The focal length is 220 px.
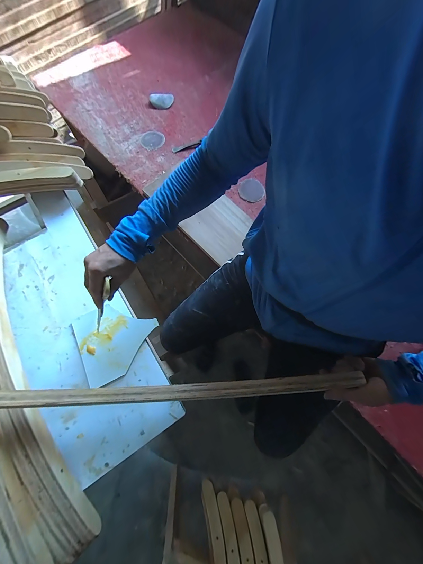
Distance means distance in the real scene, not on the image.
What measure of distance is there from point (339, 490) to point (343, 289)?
4.237 feet

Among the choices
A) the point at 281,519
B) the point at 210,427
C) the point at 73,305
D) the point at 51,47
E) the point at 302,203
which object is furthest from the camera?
the point at 51,47

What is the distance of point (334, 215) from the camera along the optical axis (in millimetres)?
192

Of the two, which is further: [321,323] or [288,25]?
[321,323]

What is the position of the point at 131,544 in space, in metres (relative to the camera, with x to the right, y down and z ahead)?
(-0.397, 1.299, 1.073)

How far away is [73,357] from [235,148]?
1.917 feet

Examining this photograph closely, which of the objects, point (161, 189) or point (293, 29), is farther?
point (161, 189)

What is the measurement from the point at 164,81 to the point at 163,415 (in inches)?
51.62

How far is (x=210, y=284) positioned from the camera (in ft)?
1.919

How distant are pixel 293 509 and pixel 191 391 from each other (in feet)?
3.406

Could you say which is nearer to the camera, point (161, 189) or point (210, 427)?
point (161, 189)

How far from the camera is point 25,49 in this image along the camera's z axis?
1313mm

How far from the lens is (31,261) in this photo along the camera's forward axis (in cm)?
61.8

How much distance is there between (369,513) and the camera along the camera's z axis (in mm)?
923

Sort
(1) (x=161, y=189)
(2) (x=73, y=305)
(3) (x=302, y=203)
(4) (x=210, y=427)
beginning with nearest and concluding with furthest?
(3) (x=302, y=203) < (1) (x=161, y=189) < (2) (x=73, y=305) < (4) (x=210, y=427)

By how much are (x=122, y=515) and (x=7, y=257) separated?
137.5 centimetres

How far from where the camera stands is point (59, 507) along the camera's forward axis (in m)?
0.423

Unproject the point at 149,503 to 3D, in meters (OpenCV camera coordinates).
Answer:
(-0.327, 1.175, 1.148)

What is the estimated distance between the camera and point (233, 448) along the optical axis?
45.94 inches

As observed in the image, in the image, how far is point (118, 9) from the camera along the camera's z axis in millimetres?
1571

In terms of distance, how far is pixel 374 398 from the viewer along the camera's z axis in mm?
366

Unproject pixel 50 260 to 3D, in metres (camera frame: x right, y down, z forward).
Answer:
(-0.461, -0.063, 0.621)

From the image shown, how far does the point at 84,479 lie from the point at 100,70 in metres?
1.518
